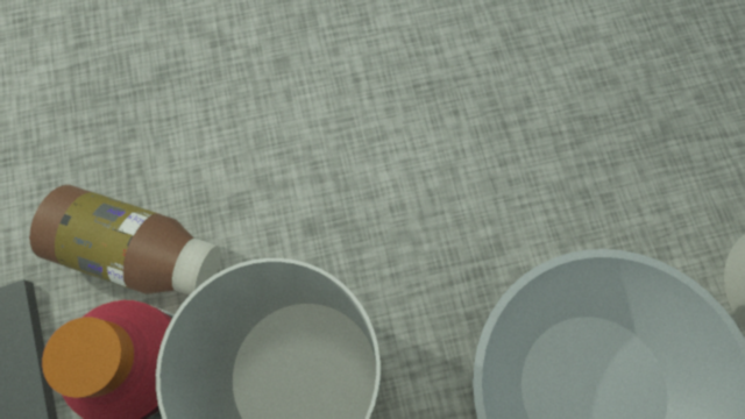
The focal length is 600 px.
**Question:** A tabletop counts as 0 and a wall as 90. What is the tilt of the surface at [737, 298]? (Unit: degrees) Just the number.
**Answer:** 88

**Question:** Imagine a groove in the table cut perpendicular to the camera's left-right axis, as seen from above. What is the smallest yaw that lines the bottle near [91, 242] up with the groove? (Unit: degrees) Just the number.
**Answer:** 69

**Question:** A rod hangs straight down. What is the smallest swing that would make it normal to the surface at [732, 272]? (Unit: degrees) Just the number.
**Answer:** 88

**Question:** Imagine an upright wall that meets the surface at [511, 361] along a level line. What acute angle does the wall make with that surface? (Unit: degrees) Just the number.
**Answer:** 42

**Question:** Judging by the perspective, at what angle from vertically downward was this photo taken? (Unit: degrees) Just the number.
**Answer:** 17

